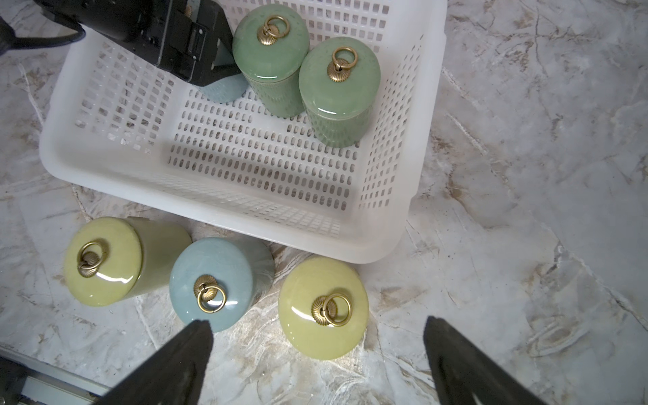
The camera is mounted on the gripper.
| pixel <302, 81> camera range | 21.5 cm |
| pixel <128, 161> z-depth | 26.9 cm |
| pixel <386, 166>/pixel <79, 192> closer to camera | pixel <386, 166> |
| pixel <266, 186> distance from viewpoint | 30.3 cm |
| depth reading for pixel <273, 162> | 30.7 cm |
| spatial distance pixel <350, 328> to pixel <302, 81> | 21.1 cm |
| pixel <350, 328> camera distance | 18.9 cm |
